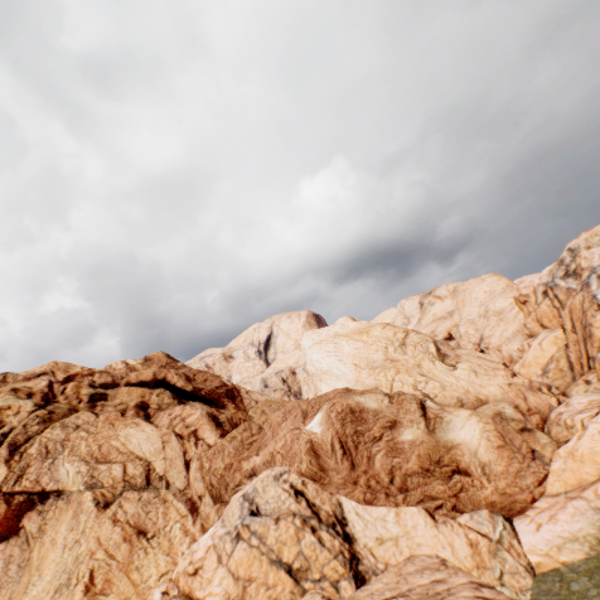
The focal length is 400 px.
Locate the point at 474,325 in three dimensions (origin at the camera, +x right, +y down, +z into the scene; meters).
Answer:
(30.67, 5.20, 72.51)

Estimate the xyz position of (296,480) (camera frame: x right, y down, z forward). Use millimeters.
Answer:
(-228, 12205, 25727)

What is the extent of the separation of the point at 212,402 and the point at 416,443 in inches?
1003

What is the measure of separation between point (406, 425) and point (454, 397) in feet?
25.5

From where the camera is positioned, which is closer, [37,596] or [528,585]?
[528,585]

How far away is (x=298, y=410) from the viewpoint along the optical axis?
31271mm

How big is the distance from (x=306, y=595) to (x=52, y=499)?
66.0ft

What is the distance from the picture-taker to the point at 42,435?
29960 millimetres

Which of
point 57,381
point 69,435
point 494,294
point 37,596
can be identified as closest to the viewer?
point 37,596

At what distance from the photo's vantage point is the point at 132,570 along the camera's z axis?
79.6 feet

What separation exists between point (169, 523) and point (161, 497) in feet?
7.08

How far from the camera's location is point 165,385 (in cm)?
4281

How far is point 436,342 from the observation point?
3854 cm

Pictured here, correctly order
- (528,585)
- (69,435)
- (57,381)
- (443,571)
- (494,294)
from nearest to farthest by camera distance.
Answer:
(443,571) < (528,585) < (69,435) < (57,381) < (494,294)

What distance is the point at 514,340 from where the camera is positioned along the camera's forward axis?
62.5 meters

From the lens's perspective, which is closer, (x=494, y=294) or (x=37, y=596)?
(x=37, y=596)

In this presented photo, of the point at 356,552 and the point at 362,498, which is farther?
the point at 362,498

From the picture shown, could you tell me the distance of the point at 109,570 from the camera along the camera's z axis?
23.8 m

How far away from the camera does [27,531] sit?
26.3 metres

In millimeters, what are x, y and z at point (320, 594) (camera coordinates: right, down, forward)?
(1134, 16146, 20453)

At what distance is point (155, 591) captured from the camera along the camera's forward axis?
2357cm

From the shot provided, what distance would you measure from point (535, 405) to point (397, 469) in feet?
50.2

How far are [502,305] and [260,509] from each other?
58584 millimetres
